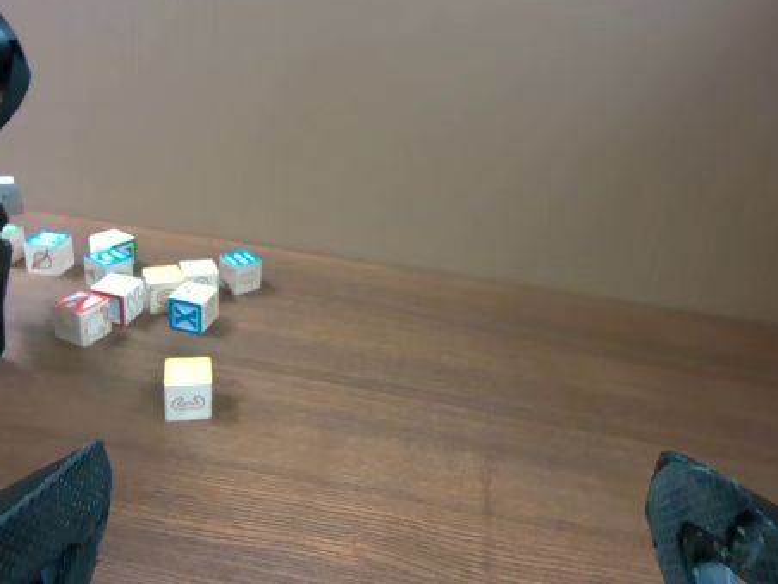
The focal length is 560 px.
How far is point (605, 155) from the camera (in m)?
0.579
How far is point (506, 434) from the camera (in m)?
0.401
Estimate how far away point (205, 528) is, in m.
0.298
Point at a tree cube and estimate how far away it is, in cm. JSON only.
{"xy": [188, 371], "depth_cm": 36.7}
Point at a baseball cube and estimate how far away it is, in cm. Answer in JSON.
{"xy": [241, 264], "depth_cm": 52.4}
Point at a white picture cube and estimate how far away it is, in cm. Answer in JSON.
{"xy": [119, 288], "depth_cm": 45.1}
